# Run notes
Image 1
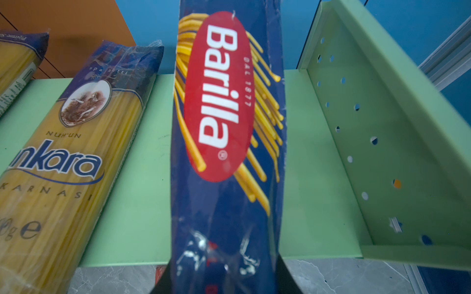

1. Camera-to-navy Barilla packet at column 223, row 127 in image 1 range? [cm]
6.7 cm
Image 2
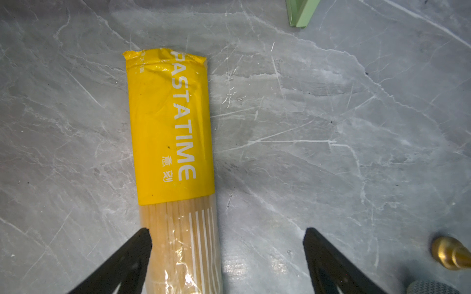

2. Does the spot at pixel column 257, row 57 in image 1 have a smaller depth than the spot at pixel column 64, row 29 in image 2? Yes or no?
yes
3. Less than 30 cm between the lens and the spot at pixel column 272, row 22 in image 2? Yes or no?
yes
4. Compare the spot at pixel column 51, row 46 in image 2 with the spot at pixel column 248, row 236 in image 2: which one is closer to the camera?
the spot at pixel column 248, row 236 in image 2
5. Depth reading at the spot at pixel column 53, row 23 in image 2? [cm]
20.4 cm
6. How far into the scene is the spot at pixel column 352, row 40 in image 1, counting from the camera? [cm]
13.3 cm
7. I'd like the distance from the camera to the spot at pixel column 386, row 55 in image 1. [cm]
9.7 cm
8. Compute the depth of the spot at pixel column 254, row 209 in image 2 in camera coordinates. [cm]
17.7 cm
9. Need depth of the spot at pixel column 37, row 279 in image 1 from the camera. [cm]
9.7 cm
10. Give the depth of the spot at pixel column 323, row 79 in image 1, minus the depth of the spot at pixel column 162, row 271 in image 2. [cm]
4.8 cm
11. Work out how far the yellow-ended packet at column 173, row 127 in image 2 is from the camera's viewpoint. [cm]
15.3 cm
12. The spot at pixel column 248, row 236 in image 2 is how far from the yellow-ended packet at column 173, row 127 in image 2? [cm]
12.9 cm
